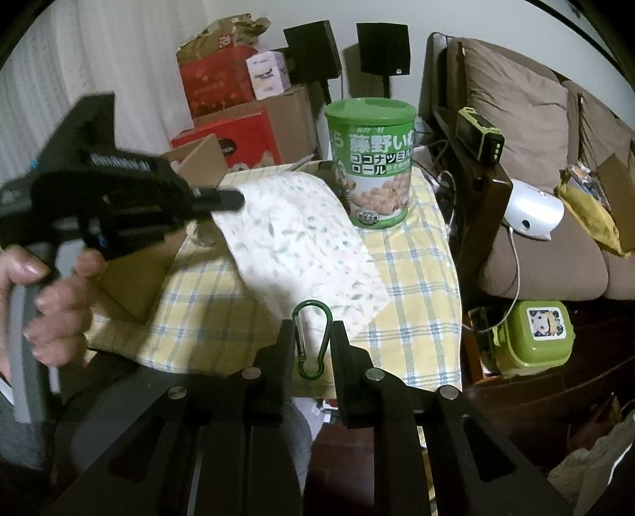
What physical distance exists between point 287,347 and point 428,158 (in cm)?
79.1

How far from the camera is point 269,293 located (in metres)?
0.181

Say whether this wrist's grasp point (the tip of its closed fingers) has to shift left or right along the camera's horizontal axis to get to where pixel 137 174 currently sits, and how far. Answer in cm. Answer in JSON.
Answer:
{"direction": "left", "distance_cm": 9.7}

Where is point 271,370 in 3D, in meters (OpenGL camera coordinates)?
(-0.015, -0.039, -0.081)

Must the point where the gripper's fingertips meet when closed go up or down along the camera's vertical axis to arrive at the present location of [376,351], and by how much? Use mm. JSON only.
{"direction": "down", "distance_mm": 42}

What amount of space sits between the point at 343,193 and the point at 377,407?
263 millimetres

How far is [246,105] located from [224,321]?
0.695 m

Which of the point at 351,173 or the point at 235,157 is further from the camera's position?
the point at 235,157

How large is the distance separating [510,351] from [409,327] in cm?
53.4

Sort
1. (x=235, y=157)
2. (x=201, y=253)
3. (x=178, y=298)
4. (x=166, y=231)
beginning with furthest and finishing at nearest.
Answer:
(x=235, y=157), (x=201, y=253), (x=178, y=298), (x=166, y=231)

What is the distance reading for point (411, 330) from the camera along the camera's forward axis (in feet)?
0.682

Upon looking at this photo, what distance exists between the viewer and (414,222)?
29.8 centimetres

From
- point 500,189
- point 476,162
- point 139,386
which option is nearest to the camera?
point 139,386

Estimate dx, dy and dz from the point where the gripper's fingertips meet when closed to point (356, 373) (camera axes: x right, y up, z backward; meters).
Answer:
(0.015, -0.003, 0.048)

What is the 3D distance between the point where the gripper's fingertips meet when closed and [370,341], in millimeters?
102

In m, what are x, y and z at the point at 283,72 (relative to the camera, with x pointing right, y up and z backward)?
(-0.094, 0.637, -0.629)

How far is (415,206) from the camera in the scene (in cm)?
31.6

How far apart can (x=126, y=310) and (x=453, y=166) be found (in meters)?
0.801

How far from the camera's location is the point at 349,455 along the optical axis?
0.612 meters

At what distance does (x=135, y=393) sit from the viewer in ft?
0.651

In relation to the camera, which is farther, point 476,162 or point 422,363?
point 476,162

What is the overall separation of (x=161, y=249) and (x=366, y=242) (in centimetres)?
27.8

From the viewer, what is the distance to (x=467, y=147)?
0.452m

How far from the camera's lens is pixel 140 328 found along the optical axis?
0.825ft

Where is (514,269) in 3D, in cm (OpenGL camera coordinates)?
(48.2, -1.5, -43.4)

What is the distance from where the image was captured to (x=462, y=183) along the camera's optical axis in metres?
0.473

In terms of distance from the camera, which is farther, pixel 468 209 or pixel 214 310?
pixel 468 209
